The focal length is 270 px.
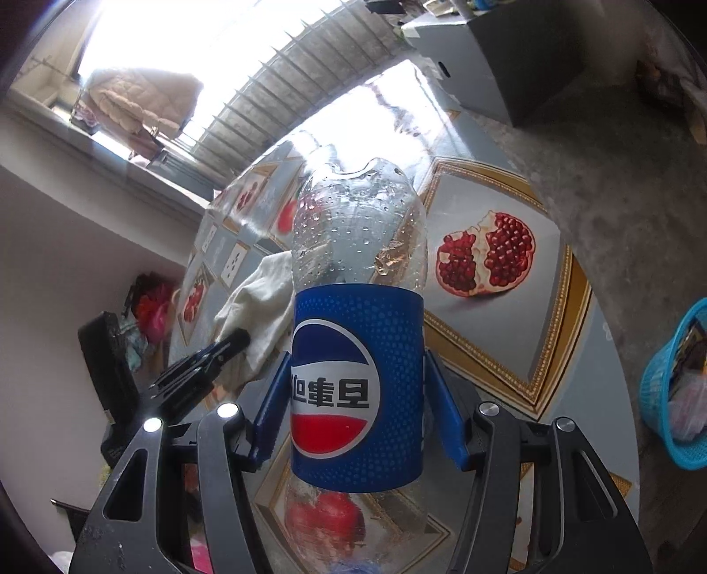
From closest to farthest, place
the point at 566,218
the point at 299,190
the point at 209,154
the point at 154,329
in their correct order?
the point at 299,190 → the point at 566,218 → the point at 154,329 → the point at 209,154

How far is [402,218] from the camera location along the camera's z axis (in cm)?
11.3

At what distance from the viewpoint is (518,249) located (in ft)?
0.45

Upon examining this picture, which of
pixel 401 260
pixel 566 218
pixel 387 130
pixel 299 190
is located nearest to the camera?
pixel 401 260

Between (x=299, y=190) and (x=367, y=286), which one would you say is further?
(x=299, y=190)

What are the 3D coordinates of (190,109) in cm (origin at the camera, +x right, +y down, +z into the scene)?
(-114.4, -122.1, 124.0)

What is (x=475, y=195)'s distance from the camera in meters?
0.17

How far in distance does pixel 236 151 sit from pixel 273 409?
253.8cm

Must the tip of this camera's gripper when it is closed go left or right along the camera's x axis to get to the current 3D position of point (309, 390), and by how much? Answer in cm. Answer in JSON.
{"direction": "left", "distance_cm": 2.0}

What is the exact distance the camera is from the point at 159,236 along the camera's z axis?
40.83 inches

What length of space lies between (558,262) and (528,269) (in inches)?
0.74

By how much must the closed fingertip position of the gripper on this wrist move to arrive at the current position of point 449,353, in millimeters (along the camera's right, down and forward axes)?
(47, -3, 13)

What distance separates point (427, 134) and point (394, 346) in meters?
0.21

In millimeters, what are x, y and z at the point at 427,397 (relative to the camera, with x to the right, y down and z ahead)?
(27, 43, 104)

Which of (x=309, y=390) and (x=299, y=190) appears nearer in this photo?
(x=309, y=390)

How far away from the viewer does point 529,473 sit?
9.1 cm

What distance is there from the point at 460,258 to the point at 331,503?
0.19 meters

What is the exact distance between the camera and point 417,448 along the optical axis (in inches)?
3.74

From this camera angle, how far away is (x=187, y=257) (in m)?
1.15

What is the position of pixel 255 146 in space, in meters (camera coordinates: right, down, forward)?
(-0.926, -1.272, 1.999)

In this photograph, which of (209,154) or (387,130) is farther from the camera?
(209,154)

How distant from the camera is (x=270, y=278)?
0.820 feet

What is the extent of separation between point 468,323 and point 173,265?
1.36 m

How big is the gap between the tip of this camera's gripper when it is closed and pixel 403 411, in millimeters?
39

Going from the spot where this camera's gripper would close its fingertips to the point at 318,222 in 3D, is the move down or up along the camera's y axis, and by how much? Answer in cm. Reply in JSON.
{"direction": "up", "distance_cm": 6.6}

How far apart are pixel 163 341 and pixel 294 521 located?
125.7 centimetres

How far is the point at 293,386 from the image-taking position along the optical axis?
101 mm
